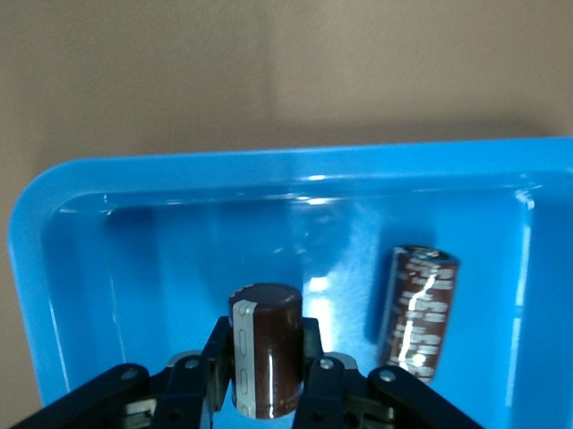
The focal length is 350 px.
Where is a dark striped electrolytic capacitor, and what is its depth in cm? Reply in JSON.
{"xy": [265, 310], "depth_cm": 12.8}
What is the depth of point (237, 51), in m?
0.15
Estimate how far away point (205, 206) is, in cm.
16.6
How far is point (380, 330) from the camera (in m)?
0.19
